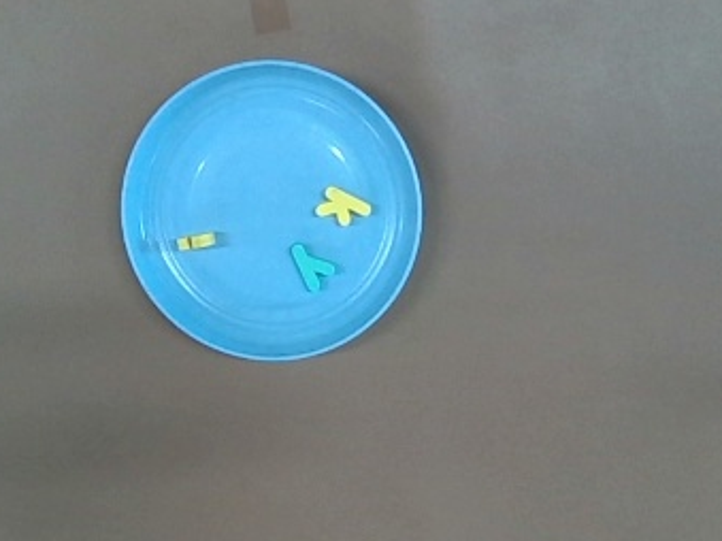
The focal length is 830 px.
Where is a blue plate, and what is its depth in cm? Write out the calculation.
Position in the image: (271, 267)
Endpoints: (120, 210), (420, 210)
Span in pixels = 420 − 120 = 300 px
Real span ≈ 19.7 cm
Depth = focal length × real span ÷ span in pixels = 830 × 19.7 ÷ 300 = 54.5 cm
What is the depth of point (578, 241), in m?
0.570
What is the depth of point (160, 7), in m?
0.546
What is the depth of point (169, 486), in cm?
59.0
